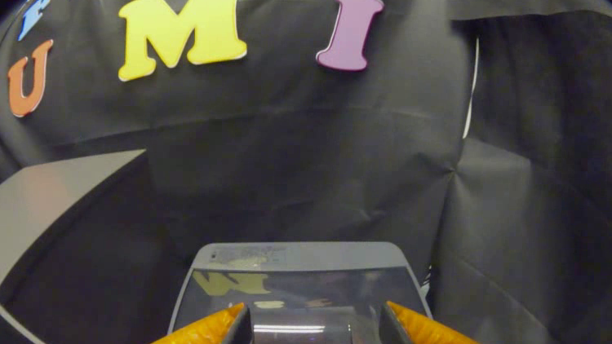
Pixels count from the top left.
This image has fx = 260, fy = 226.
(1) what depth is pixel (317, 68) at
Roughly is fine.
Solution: The camera is 50 centimetres from pixel (317, 68).
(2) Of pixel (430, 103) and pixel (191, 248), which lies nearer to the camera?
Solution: That would be pixel (430, 103).
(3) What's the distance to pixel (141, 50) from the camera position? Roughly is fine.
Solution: Approximately 39 centimetres.
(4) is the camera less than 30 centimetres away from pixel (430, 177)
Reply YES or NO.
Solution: NO
